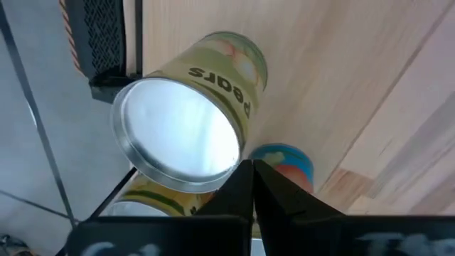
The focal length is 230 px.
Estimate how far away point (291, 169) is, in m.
0.193
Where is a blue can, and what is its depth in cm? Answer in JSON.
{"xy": [285, 157], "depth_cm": 20.4}
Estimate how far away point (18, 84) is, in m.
1.589
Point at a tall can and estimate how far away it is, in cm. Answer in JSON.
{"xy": [183, 110], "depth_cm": 11.2}
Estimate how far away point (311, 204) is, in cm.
6.4
